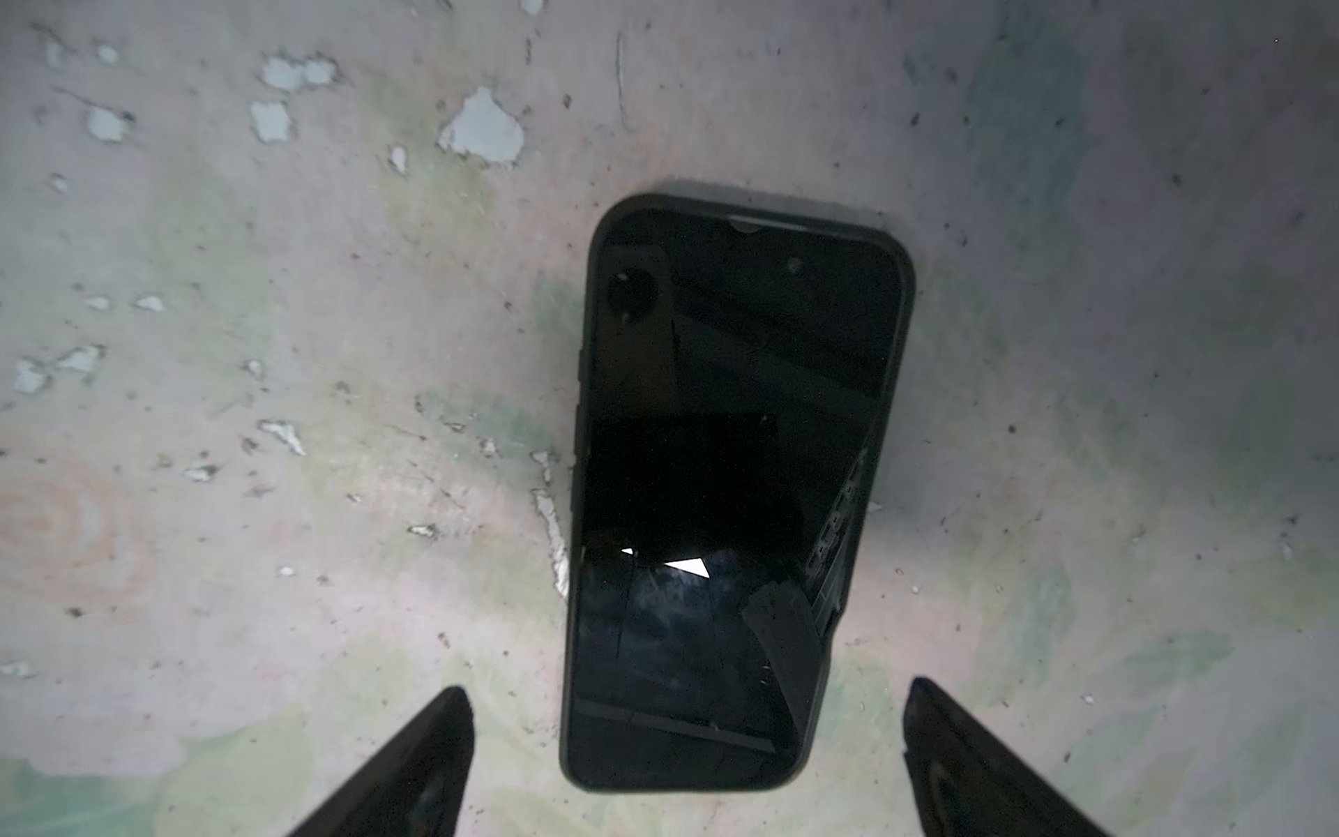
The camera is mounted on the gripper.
> Ignore everything else; how wide is the phone at 750,309? Tell me briefly.
roughly 0.078 m
> The phone at 750,309 — depth? Tell me briefly.
Roughly 0.113 m from the viewpoint.
> If you measured the phone at 750,309 with a tape, what would you get along its longest side? Tell me briefly.
Looks like 0.157 m.
